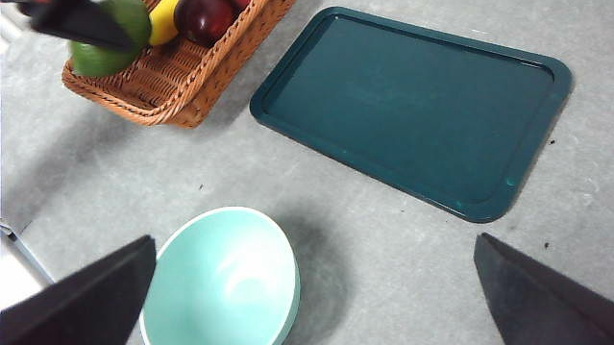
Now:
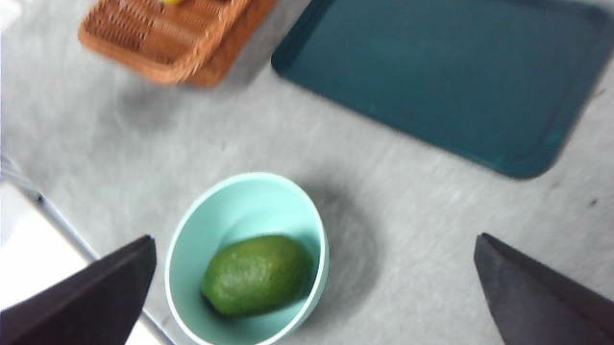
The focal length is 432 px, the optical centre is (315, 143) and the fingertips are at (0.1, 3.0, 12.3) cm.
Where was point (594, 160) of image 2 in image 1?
[546, 205]
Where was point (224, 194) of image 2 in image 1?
[200, 227]
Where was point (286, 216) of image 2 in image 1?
[260, 252]
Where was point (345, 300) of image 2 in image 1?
[314, 342]
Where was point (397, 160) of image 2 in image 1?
[366, 203]
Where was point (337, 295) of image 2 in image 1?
[307, 337]
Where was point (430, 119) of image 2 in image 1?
[398, 164]
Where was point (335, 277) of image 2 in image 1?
[305, 318]
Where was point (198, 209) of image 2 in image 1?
[174, 242]
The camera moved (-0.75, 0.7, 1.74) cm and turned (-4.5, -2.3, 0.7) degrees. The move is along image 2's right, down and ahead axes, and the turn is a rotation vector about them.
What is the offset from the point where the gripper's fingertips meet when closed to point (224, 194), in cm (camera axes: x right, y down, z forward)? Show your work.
Same point in image 1: (200, 227)
Lens distortion: small
With the camera's turn undone = (200, 227) rotated by (4.5, 2.3, -0.7) degrees = (220, 193)
Disparity in x = 220 - 224 = -4 px, too small to triangulate
Depth ~ 33.1 cm
Right of the camera = (x - centre x) * depth / focal length = (224 - 315) * 33.1 / 432 = -7.0 cm
Down from the camera = (y - centre y) * depth / focal length = (194 - 143) * 33.1 / 432 = 3.9 cm
Offset = (right, down, depth) - fingertips = (-7.0, 3.9, 33.1) - (0.1, 3.0, 12.3) = (-7.1, 0.9, 20.8) cm
Between the fingers? no
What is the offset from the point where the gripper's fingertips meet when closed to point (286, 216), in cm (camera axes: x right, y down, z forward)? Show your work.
Same point in image 1: (260, 252)
Lens distortion: small
With the camera's turn undone = (260, 252) rotated by (4.5, 2.3, -0.7) degrees = (279, 217)
Disparity in x = 279 - 286 = -7 px, too small to triangulate
Depth ~ 34.7 cm
Right of the camera = (x - centre x) * depth / focal length = (286 - 315) * 34.7 / 432 = -2.3 cm
Down from the camera = (y - centre y) * depth / focal length = (216 - 143) * 34.7 / 432 = 5.9 cm
Offset = (right, down, depth) - fingertips = (-2.3, 5.9, 34.7) - (0.1, 3.0, 12.3) = (-2.4, 2.9, 22.4) cm
Between the fingers? no
